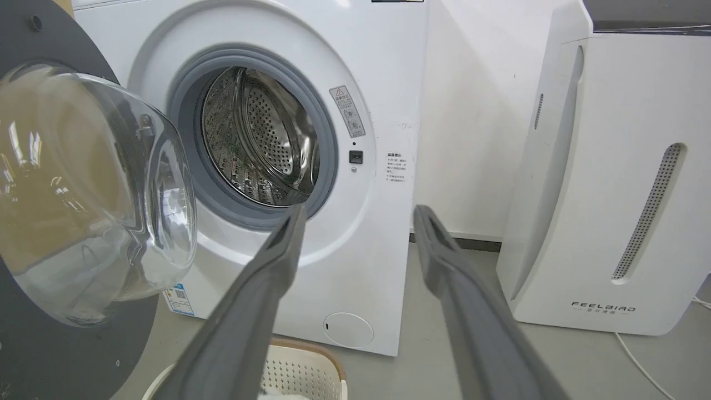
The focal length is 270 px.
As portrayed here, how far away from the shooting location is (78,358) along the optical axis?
0.237 m

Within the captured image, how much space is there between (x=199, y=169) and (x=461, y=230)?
2.772 ft

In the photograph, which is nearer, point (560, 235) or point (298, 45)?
point (298, 45)

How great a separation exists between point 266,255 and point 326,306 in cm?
54.4

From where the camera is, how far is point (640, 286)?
1.887 feet

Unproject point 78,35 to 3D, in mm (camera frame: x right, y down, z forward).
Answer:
(-339, -197, 315)

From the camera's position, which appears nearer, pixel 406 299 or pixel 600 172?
pixel 600 172

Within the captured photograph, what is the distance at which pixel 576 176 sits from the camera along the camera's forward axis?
51.4 cm

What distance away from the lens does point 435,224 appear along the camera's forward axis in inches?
3.91

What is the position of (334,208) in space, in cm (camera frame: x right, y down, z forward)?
(-3.8, 2.1, 49.9)

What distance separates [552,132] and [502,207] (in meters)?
0.419

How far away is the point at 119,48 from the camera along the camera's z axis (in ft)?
1.477

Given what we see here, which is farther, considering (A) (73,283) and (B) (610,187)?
(B) (610,187)

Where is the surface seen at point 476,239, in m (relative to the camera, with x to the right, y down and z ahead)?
(0.441, 0.155, 0.989)

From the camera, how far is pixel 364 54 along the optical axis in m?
0.373

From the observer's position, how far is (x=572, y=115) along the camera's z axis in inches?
19.96

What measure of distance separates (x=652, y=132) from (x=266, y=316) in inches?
26.79

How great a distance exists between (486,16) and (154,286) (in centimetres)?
94.3

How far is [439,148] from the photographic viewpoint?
899 millimetres

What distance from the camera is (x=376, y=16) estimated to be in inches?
13.93

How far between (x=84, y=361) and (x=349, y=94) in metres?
0.433

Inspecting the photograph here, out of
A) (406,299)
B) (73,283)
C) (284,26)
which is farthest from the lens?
(406,299)

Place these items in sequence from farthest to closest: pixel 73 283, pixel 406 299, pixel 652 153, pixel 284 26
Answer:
1. pixel 406 299
2. pixel 652 153
3. pixel 284 26
4. pixel 73 283
